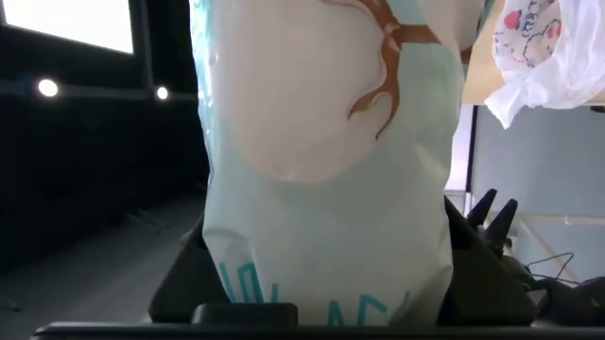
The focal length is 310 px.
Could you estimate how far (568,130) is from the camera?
172.3 centimetres

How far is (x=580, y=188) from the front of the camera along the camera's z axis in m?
1.587
